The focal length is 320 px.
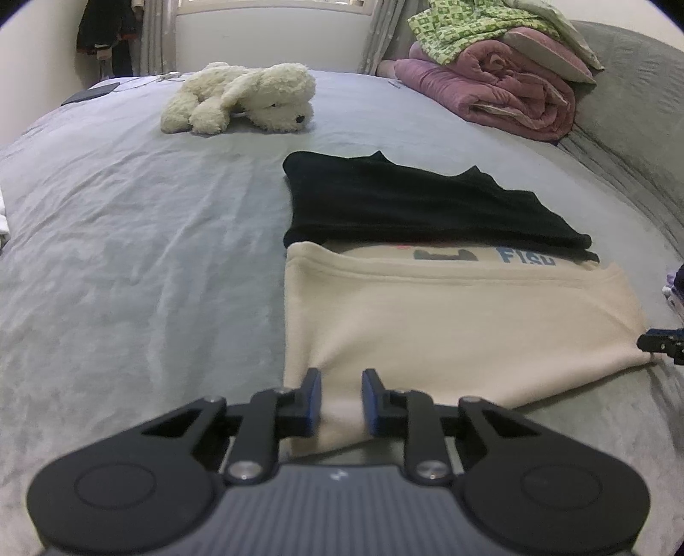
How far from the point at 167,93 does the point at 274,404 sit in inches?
40.82

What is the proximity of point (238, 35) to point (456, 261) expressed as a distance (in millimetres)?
2526

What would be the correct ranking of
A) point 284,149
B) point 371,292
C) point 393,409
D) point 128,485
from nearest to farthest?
point 128,485 → point 393,409 → point 371,292 → point 284,149

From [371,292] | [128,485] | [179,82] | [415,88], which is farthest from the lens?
[415,88]

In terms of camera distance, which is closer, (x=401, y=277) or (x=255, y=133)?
(x=401, y=277)

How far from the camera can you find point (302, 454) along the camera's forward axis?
5.58 inches

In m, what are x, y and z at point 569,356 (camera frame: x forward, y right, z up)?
(0.199, 0.180, -0.043)

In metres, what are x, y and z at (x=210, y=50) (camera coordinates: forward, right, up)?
(1.710, -0.963, 1.877)

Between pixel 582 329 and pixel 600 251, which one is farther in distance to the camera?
pixel 600 251

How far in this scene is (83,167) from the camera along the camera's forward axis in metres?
0.334

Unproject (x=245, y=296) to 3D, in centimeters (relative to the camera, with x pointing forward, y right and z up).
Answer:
(21.3, -6.4, 0.3)

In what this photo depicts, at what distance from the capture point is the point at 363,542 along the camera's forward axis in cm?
4.1

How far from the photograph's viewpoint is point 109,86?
2.943 feet

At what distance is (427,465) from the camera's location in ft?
0.200

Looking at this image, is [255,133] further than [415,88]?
No

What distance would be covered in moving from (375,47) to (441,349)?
240.4 centimetres

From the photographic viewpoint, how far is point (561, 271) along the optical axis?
0.932 ft

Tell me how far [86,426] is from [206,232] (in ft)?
0.608

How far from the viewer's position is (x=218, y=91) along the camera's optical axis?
0.445 metres

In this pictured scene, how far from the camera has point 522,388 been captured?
0.173 metres

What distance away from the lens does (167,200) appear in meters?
0.289

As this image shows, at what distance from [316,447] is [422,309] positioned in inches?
4.71

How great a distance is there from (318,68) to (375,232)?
2384 millimetres
